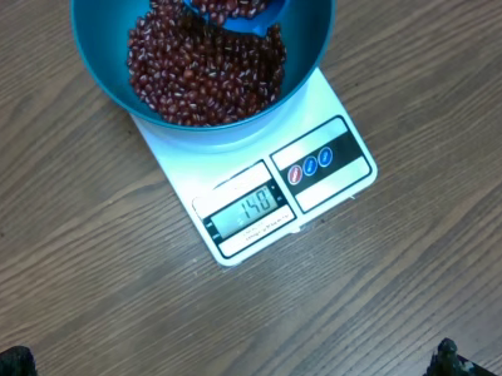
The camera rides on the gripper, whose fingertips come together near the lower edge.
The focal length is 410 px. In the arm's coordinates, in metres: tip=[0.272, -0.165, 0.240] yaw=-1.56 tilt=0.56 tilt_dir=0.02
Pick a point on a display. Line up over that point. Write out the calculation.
Display: pixel (257, 204)
Going straight down, the gripper lands at: (238, 297)
Error right in the image ≈ 0.015 m
Error up in the image ≈ 0.077 m
Image right, in the arm's axes = (cos(yaw), sin(yaw)) = (cos(-1.56), sin(-1.56)) = (0.011, -1.000)
Image up, in the arm's axes = (-sin(yaw), cos(yaw)) = (1.000, 0.011)
Move = error right * image right + error up * image up = 0.015 * (0.011, -1.000) + 0.077 * (1.000, 0.011) = (0.077, -0.014) m
Goal = tip + move = (0.272, -0.165) + (0.077, -0.014) = (0.349, -0.179) m
Distance to move = sqrt(0.077^2 + (-0.014)^2) = 0.078 m
Already lined up (within 0.02 m)? 0.078 >= 0.02, so no
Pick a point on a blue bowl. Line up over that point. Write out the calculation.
Blue bowl: pixel (104, 18)
Going straight down, the gripper lands at: (238, 297)
Error right in the image ≈ -0.097 m
Error up in the image ≈ 0.202 m
Image right, in the arm's axes = (cos(yaw), sin(yaw)) = (cos(-1.56), sin(-1.56)) = (0.011, -1.000)
Image up, in the arm's axes = (-sin(yaw), cos(yaw)) = (1.000, 0.011)
Move = error right * image right + error up * image up = -0.097 * (0.011, -1.000) + 0.202 * (1.000, 0.011) = (0.201, 0.099) m
Goal = tip + move = (0.272, -0.165) + (0.201, 0.099) = (0.473, -0.066) m
Distance to move = sqrt(0.201^2 + 0.099^2) = 0.224 m
Already lined up (within 0.02 m)? 0.224 >= 0.02, so no
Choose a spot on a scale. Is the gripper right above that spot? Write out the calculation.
Scale: pixel (260, 174)
Going straight down, the gripper lands at: (238, 297)
Error right in the image ≈ 0.017 m
Error up in the image ≈ 0.101 m
Image right, in the arm's axes = (cos(yaw), sin(yaw)) = (cos(-1.56), sin(-1.56)) = (0.011, -1.000)
Image up, in the arm's axes = (-sin(yaw), cos(yaw)) = (1.000, 0.011)
Move = error right * image right + error up * image up = 0.017 * (0.011, -1.000) + 0.101 * (1.000, 0.011) = (0.101, -0.016) m
Goal = tip + move = (0.272, -0.165) + (0.101, -0.016) = (0.373, -0.181) m
Distance to move = sqrt(0.101^2 + (-0.016)^2) = 0.102 m
Lined up (within 0.02 m)? 0.102 >= 0.02, so no
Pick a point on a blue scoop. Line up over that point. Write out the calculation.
Blue scoop: pixel (255, 25)
Going straight down, the gripper lands at: (238, 297)
Error right in the image ≈ 0.009 m
Error up in the image ≈ 0.166 m
Image right, in the arm's axes = (cos(yaw), sin(yaw)) = (cos(-1.56), sin(-1.56)) = (0.011, -1.000)
Image up, in the arm's axes = (-sin(yaw), cos(yaw)) = (1.000, 0.011)
Move = error right * image right + error up * image up = 0.009 * (0.011, -1.000) + 0.166 * (1.000, 0.011) = (0.166, -0.007) m
Goal = tip + move = (0.272, -0.165) + (0.166, -0.007) = (0.438, -0.172) m
Distance to move = sqrt(0.166^2 + (-0.007)^2) = 0.166 m
Already lined up (within 0.02 m)? 0.166 >= 0.02, so no
